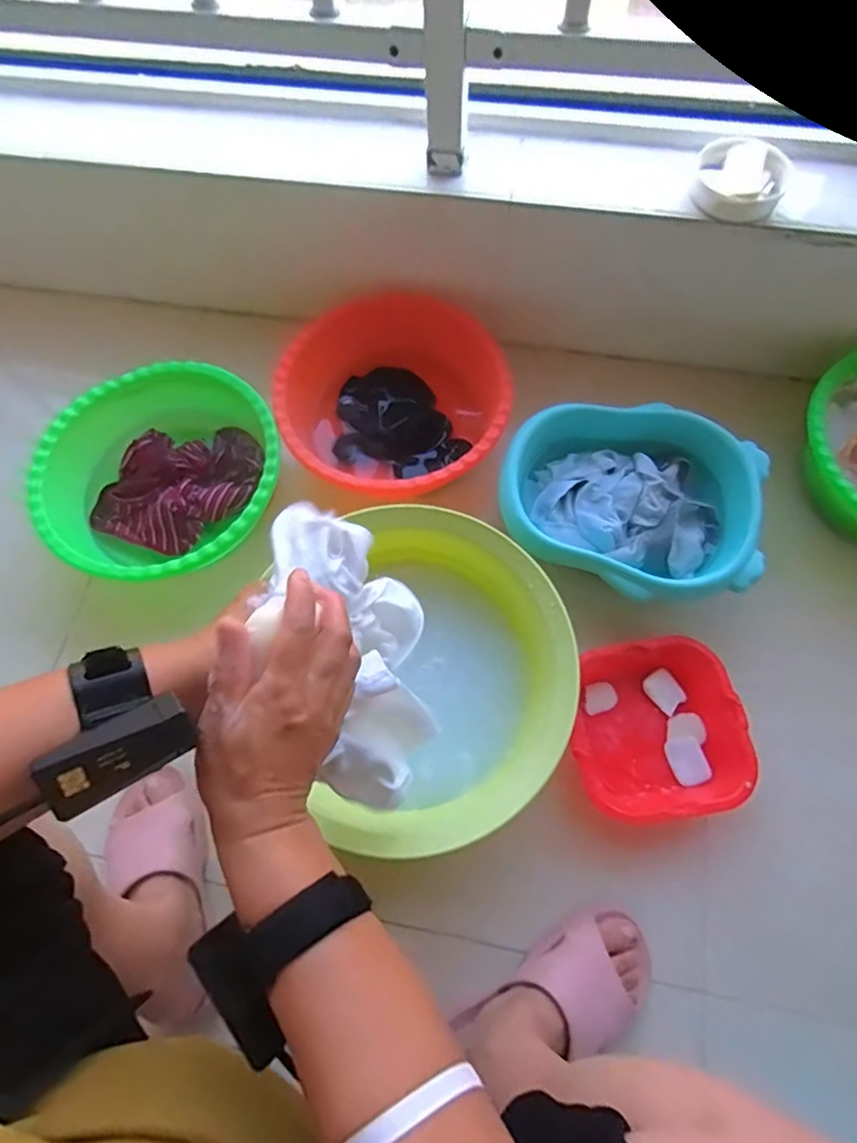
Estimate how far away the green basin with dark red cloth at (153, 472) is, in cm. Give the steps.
Endpoints: (28, 472), (280, 472)
True size ≈ 33.1 cm
Apparent size = 280 − 28 = 252 px
Focal length ≈ 560 px
Depth = focal length × true size ÷ apparent size = 560 × 33.1 ÷ 252 = 73.6 cm
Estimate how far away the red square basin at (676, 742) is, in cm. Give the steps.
Endpoints: (665, 636), (665, 822)
True size ≈ 21.1 cm
Apparent size = 822 − 636 = 186 px
Depth = focal length × true size ÷ apparent size = 560 × 21.1 ÷ 186 = 63.5 cm
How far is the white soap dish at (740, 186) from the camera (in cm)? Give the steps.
Endpoints: (693, 180), (789, 180)
True size ≈ 11.0 cm
Apparent size = 789 − 693 = 96 px
Depth = focal length × true size ÷ apparent size = 560 × 11.0 ÷ 96 = 64.2 cm
